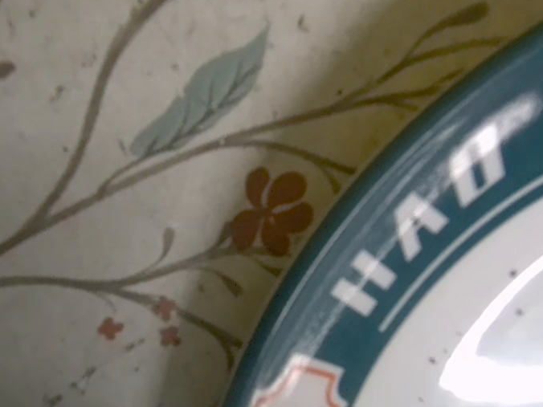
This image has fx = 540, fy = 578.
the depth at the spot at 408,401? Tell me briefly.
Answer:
About 4.0in from the camera.
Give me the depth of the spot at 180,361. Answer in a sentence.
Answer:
The spot at 180,361 sits about 3.7in away.
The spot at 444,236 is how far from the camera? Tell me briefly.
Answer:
Looks like 3.8in.
